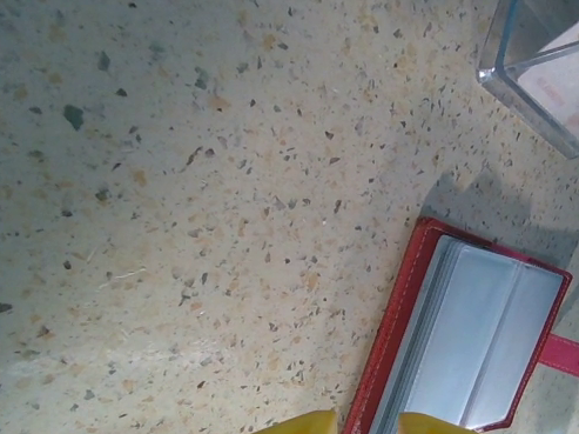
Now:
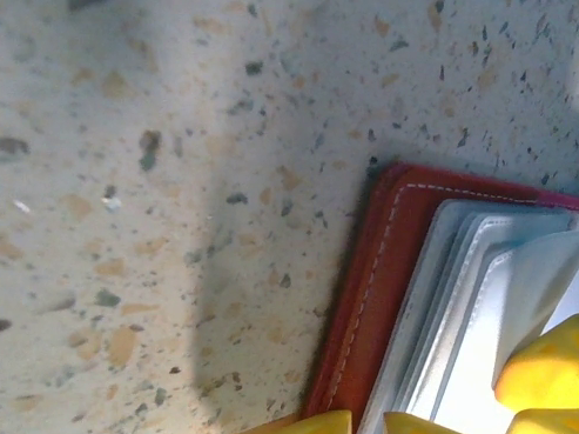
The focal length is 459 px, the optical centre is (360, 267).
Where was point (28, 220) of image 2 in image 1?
[303, 225]
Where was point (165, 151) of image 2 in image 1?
[341, 207]
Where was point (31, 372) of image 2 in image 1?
[288, 283]
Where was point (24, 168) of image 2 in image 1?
[307, 208]
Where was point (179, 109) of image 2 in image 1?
[348, 193]
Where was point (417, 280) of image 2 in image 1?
[425, 278]
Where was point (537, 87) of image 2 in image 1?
[484, 191]
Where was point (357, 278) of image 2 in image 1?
[398, 272]
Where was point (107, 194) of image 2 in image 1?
[323, 220]
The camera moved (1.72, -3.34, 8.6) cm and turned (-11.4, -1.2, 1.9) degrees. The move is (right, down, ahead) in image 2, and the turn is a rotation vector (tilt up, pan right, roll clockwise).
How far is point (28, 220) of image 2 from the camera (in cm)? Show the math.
In image 1: (303, 225)
Lens distortion: small
Corrected for the turn = (303, 225) rotated by (11.4, 1.2, -1.9) degrees = (308, 132)
Disparity in x = 308 - 28 = 280 px
Pixels from centre = 308 - 360 = -52 px
Depth = (focal length * move right - pixels from centre * move ahead) / disparity = (459 * 1.72 - (-52) * 8.6) / 280 = (789.48 - (-447.2)) / 280 = 1236.68 / 280 = 4.4 cm
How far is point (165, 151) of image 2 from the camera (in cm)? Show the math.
In image 1: (341, 207)
Lens distortion: small
Corrected for the turn = (341, 207) rotated by (11.4, 1.2, -1.9) degrees = (346, 111)
Disparity in x = 346 - 165 = 181 px
Pixels from centre = 346 - 360 = -14 px
Depth = (focal length * move right - pixels from centre * move ahead) / disparity = (459 * 1.72 - (-14) * 8.6) / 181 = (789.48 - (-120.4)) / 181 = 909.88 / 181 = 5.0 cm
